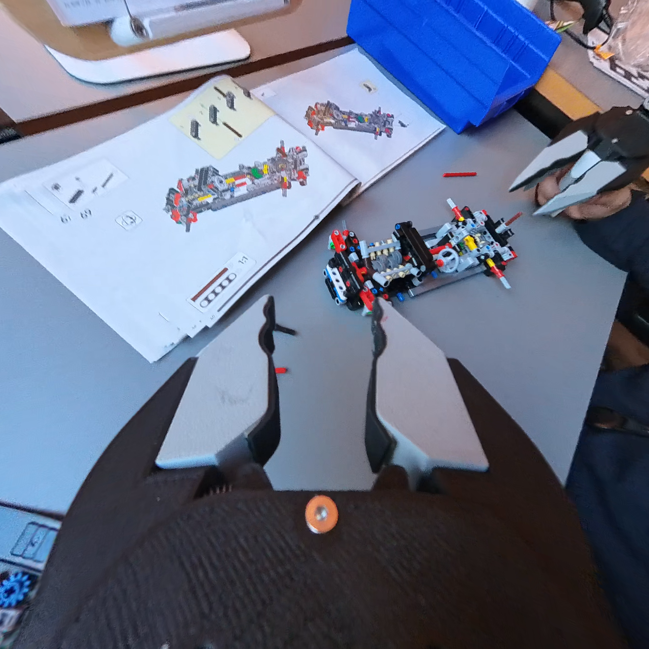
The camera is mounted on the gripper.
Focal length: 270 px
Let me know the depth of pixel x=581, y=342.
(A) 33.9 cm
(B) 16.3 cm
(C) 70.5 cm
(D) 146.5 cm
A

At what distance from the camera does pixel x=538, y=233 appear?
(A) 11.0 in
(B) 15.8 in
B

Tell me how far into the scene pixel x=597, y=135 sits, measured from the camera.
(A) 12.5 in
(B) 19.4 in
A

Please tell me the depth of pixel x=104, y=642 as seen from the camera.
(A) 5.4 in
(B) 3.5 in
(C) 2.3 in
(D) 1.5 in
D

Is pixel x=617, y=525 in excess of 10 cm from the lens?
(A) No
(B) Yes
B

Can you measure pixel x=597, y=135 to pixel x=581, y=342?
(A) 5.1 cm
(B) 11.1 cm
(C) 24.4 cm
C

